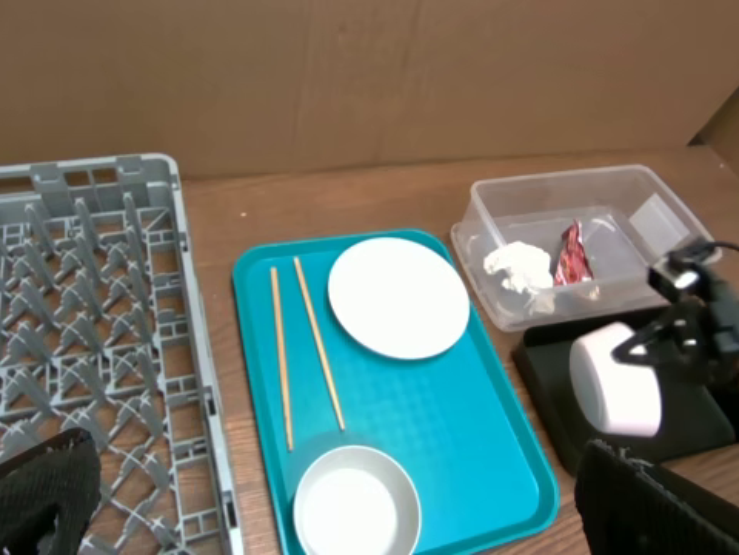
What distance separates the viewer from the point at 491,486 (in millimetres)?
549

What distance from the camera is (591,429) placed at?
2.015 ft

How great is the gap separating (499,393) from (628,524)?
1.822ft

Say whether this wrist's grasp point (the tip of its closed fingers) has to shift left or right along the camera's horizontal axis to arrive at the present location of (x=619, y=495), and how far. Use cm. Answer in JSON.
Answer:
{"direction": "right", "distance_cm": 4.8}

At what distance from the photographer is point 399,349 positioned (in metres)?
0.62

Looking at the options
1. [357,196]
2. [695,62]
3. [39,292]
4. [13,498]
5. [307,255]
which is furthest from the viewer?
[695,62]

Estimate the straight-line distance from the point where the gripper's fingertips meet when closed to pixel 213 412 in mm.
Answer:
388

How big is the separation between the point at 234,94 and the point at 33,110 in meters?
0.24

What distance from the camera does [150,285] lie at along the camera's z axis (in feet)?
2.00

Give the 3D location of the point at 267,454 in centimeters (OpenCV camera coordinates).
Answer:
(-10.6, 18.2, 51.1)

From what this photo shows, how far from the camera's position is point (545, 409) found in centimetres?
60.5

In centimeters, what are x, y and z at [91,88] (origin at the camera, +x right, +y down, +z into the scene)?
(-33.4, -22.7, 57.8)

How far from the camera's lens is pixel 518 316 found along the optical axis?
0.66 m

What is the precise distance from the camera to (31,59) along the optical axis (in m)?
0.53

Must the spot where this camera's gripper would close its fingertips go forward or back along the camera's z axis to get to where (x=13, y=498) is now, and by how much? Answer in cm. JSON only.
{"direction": "back", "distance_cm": 2.7}

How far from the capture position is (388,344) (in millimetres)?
618

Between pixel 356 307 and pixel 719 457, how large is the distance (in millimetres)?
479

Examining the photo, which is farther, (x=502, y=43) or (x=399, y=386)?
(x=502, y=43)

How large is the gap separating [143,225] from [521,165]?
0.64 metres

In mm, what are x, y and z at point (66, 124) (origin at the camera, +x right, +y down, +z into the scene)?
(-382, -194, 605)

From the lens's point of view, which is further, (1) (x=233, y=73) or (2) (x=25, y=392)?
(1) (x=233, y=73)

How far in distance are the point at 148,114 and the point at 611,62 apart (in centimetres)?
69.1

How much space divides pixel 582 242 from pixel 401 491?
0.47 metres

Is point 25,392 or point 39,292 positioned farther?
point 39,292

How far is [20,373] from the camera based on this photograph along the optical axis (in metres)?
0.47

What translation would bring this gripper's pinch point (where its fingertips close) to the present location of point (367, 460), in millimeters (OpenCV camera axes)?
(4, 150, 409)

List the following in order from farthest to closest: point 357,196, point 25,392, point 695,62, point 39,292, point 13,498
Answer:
point 695,62
point 357,196
point 39,292
point 25,392
point 13,498
